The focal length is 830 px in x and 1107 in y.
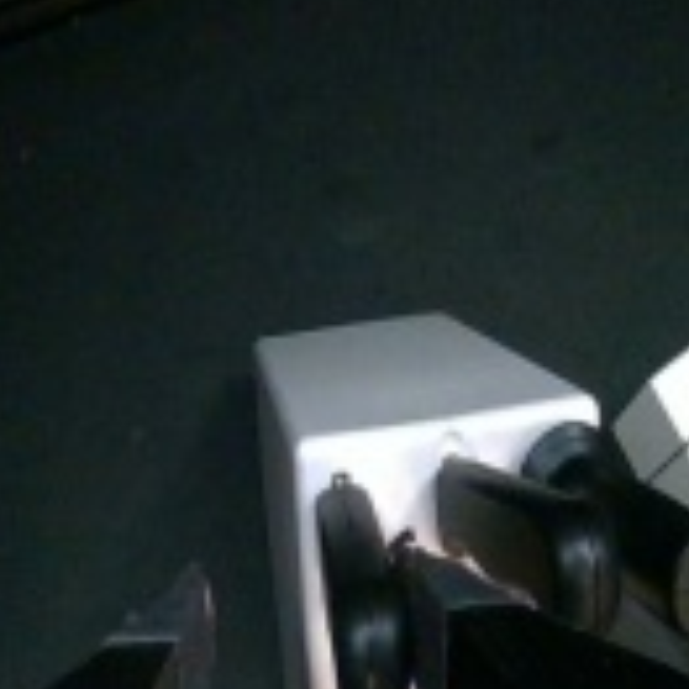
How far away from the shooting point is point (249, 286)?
1.182 feet

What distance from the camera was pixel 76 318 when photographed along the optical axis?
35.3cm

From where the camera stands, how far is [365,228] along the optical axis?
0.371 m

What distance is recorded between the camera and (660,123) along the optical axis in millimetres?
393

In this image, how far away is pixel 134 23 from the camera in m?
0.402

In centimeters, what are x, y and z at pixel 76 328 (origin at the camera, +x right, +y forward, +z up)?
(-11.5, 35.1, 0.5)

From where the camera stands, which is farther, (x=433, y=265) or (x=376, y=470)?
(x=433, y=265)

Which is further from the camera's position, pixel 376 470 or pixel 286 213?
pixel 286 213

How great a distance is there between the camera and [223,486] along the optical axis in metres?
0.331

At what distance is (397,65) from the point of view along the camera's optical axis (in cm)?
39.8

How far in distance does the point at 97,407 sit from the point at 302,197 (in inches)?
4.49

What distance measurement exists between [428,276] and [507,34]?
0.341ft

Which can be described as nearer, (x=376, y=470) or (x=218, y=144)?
(x=376, y=470)

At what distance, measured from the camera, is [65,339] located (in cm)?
35.0

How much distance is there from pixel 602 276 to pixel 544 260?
2.5 centimetres

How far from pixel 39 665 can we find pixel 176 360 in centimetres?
10.8

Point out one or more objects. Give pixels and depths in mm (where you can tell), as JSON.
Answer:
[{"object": "white knife block", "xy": [397, 465], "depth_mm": 189}, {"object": "cleaver", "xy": [365, 607]}]

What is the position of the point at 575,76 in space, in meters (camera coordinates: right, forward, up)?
(0.106, 0.399, 0.092)
